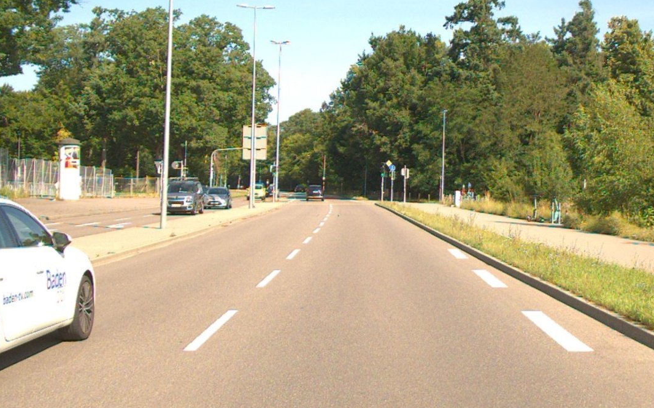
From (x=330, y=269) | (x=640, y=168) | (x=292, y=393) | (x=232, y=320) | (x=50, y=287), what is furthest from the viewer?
(x=640, y=168)

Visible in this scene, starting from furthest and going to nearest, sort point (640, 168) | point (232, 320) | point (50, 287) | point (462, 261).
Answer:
point (640, 168) → point (462, 261) → point (232, 320) → point (50, 287)

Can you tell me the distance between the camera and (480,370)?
830 cm

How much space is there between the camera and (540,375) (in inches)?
316

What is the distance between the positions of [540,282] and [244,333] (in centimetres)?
612

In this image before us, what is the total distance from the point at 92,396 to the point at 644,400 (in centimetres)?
401

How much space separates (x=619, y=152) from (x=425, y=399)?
32.9 m

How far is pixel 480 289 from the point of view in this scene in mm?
14763

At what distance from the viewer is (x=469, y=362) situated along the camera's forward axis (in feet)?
28.3

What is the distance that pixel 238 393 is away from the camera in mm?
7413

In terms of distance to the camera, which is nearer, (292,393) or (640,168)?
(292,393)

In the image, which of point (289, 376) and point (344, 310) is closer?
point (289, 376)

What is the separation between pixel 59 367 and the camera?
8692 mm

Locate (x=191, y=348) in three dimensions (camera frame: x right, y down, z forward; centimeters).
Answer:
(-128, 131, 957)

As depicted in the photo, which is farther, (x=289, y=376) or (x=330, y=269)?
(x=330, y=269)

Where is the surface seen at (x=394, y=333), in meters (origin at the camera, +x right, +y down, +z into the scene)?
(0.72, 1.30, 10.42)

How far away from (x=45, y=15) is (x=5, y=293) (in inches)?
1925

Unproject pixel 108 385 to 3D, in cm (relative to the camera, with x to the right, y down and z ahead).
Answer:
(-167, 134, 780)

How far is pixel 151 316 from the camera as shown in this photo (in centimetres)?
1233

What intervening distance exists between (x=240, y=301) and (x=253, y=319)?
2093 mm

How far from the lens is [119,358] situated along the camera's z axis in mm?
9153

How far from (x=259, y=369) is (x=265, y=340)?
1.57 metres

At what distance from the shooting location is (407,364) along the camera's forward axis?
8.85 meters
